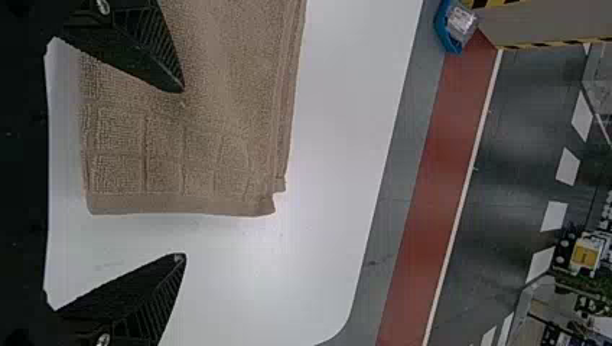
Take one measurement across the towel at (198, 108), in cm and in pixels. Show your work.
Actual span: about 16.7 cm
Opposite edges: (81, 108), (292, 108)
Span in the image = 292 - 81 = 211 px
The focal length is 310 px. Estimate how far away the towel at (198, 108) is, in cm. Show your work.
Distance = focal length * actual span / span in the image = 310 * 16.7 / 211 = 24.5 cm
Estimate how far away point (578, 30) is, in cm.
201.9
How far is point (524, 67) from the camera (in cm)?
313.9
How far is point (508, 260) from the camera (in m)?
4.354
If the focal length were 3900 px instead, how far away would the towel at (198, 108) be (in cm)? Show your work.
Distance = focal length * actual span / span in the image = 3900 * 16.7 / 211 = 308.7 cm
